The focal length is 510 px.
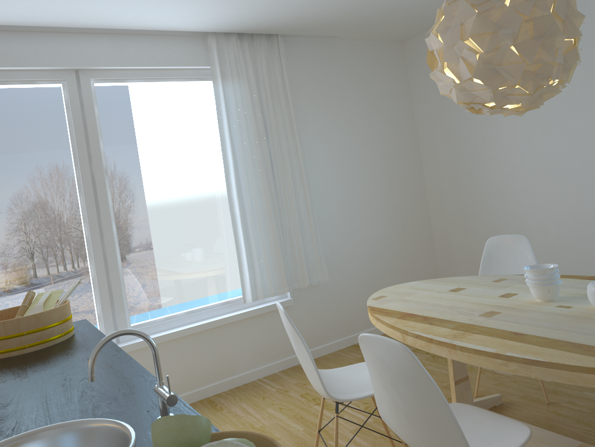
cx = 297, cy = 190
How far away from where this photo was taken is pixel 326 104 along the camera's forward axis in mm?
4562

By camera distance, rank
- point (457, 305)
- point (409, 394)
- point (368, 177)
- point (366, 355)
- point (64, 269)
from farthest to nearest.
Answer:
point (368, 177) > point (64, 269) > point (457, 305) > point (366, 355) > point (409, 394)

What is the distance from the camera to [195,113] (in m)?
4.02

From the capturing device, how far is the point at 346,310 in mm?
4498

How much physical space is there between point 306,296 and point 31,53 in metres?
2.71

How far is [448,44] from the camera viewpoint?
2.11 meters

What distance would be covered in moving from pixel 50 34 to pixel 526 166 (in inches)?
144

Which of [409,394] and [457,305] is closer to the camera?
[409,394]

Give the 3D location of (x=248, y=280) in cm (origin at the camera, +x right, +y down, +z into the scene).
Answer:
(-37, 68, 394)

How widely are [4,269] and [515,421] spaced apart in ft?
9.95

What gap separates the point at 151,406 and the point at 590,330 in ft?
5.22

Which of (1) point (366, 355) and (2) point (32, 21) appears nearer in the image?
(1) point (366, 355)

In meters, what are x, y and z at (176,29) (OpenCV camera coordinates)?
(-0.89, -1.18, 3.78)

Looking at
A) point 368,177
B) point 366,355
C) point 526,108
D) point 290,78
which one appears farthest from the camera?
point 368,177

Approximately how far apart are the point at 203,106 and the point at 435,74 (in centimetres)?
225

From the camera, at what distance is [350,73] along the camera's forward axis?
4728 mm

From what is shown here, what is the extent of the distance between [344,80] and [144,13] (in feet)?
6.39

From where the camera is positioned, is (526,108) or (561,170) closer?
(526,108)

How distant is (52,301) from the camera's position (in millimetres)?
2256

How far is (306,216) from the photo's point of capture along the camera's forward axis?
4.29 meters

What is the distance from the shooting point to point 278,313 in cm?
415

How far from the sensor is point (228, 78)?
4.02 metres

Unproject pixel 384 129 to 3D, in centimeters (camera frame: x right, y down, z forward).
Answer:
(83, -58, 489)
